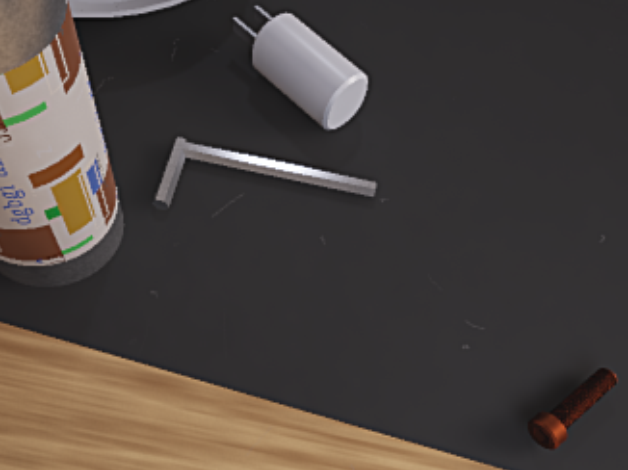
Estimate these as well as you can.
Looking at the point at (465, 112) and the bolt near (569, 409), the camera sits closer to the bolt near (569, 409).
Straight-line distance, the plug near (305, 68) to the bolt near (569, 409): seventeen centimetres.
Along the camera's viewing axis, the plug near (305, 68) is twenty-six centimetres out.
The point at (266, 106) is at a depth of twenty-eight centimetres.
